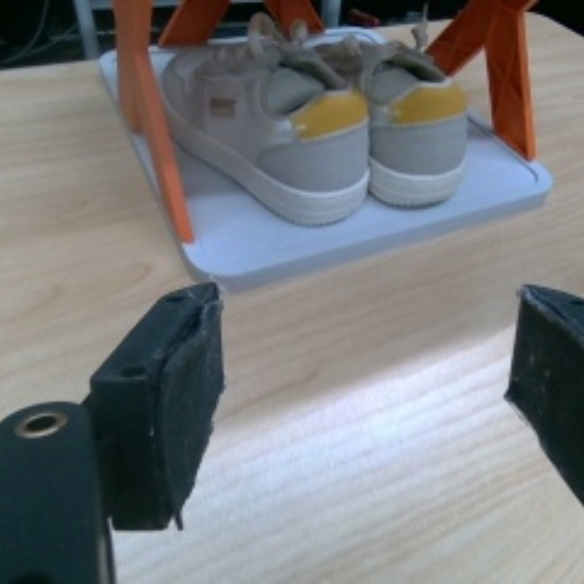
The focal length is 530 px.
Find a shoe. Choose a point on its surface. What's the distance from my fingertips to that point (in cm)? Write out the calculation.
Where the fingertips would meet: at (364, 327), depth ≈ 11.4 cm
Shoe: at (266, 113), depth ≈ 26.3 cm
Ahead = object depth − fingertip depth = 26.3 − 11.4 = 14.9 cm
Right of the fingertips ≈ -3.6 cm
Down from the fingertips ≈ -9.7 cm
Distance = √(ahead² + right² + down²) = √(14.9² + (-3.6)² + (-9.7)²) = 18.1 cm
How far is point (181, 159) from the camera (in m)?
0.322
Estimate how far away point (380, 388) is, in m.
0.237
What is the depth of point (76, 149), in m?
0.333
